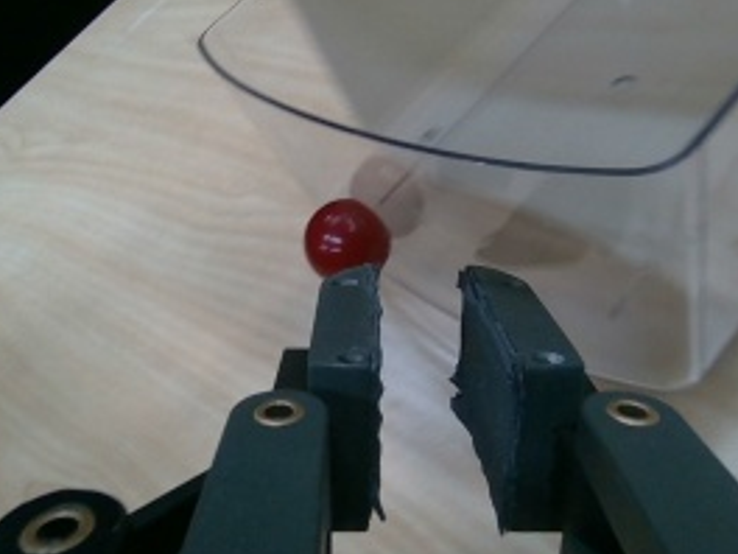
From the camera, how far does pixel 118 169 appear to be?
1.006ft

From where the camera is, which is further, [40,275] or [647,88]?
[40,275]

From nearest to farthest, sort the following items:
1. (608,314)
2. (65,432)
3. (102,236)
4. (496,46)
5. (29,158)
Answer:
(608,314)
(65,432)
(496,46)
(102,236)
(29,158)

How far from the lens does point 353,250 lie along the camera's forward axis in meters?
0.161

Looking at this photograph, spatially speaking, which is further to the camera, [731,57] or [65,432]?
[65,432]

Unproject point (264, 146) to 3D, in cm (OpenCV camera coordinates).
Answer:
(-4.5, -5.6, 26.2)

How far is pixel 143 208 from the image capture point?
0.899ft

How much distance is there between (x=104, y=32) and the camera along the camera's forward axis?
0.446m

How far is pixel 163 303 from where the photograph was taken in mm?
227

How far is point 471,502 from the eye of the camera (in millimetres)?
137

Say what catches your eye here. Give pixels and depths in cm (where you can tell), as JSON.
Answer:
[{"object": "small red knob", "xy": [348, 239], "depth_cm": 16.0}, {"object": "clear plastic drawer", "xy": [563, 155]}]

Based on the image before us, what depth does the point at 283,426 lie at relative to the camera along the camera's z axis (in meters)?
0.068

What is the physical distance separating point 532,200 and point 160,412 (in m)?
0.132

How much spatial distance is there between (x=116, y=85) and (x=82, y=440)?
9.96 inches

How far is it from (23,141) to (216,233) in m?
0.230

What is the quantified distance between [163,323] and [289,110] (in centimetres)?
10.9

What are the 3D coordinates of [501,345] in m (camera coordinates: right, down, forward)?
(0.018, 0.009, 0.080)

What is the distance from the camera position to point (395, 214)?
0.634 feet
